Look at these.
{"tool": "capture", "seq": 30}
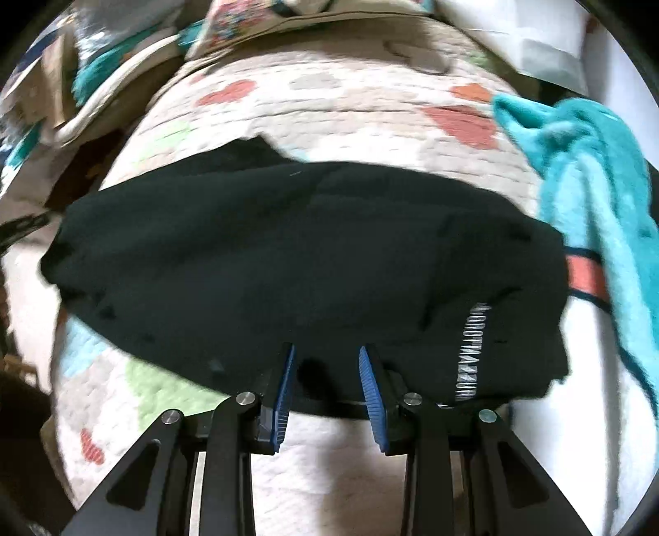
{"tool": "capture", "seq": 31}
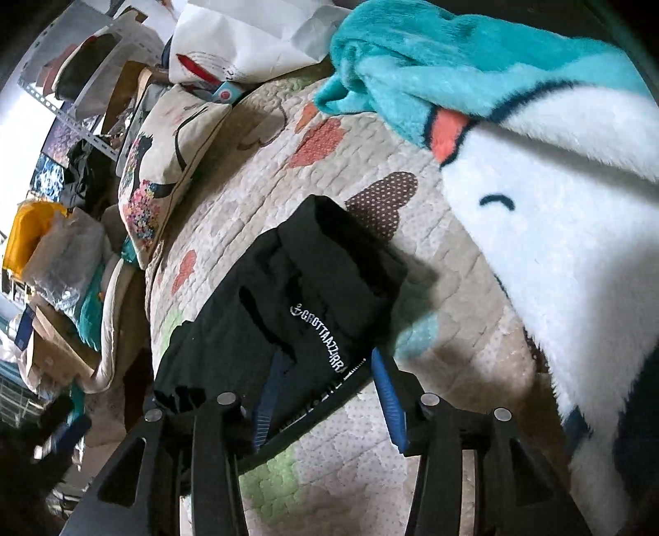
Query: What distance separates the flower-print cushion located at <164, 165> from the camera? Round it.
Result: About 37 cm
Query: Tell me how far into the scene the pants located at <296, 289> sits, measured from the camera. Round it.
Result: About 19 cm
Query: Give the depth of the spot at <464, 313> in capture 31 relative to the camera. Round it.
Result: About 14 cm
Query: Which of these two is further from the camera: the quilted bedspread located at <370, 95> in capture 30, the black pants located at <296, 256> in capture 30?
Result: The quilted bedspread
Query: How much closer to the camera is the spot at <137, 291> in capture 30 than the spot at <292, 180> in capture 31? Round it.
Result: 15 cm
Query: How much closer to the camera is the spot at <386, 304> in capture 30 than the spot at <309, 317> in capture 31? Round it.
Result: 5 cm
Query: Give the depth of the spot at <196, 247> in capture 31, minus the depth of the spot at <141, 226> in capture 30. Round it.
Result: 25 cm
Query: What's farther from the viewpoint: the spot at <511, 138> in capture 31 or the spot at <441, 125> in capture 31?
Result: The spot at <441, 125> in capture 31
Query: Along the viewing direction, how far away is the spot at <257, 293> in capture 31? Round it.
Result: About 20 cm
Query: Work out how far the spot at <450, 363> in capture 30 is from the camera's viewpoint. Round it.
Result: About 12 cm
